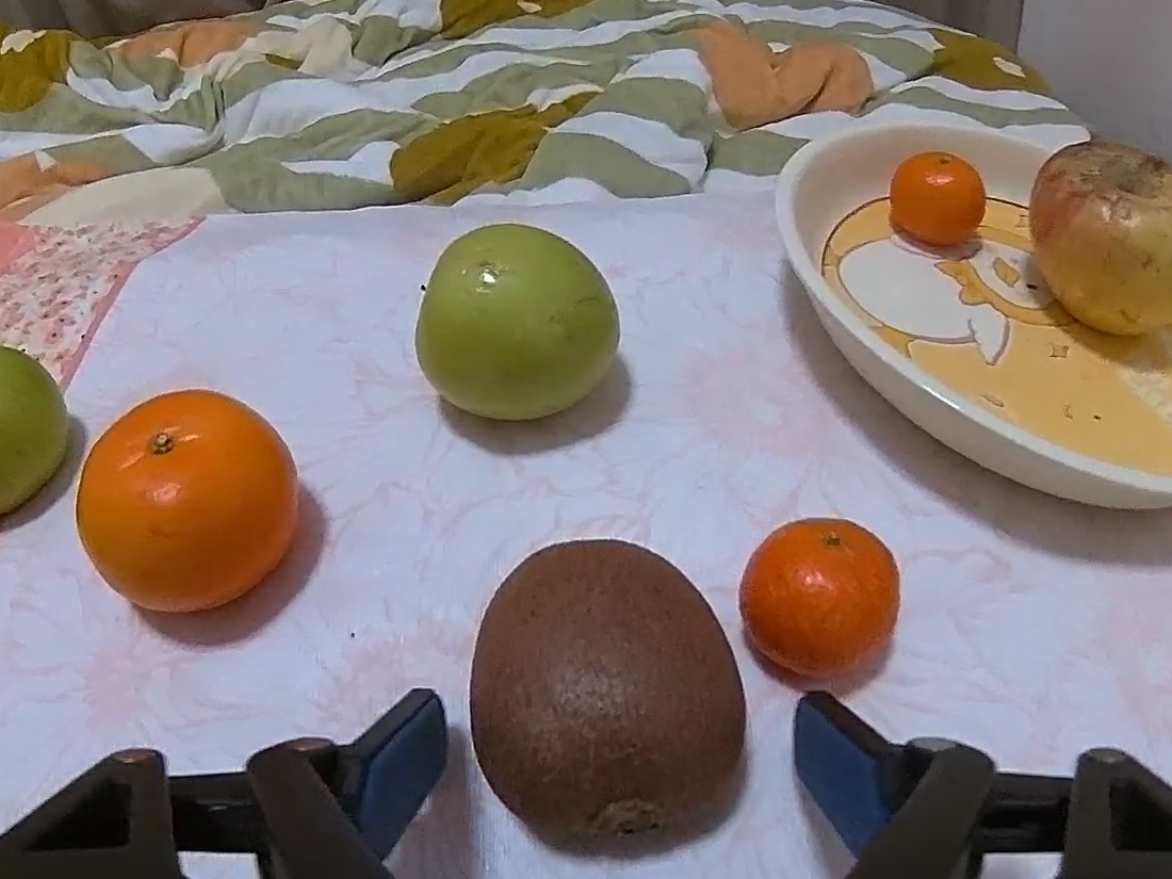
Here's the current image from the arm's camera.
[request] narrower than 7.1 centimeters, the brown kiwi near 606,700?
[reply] Yes.
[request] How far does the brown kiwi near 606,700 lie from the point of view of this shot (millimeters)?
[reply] 131
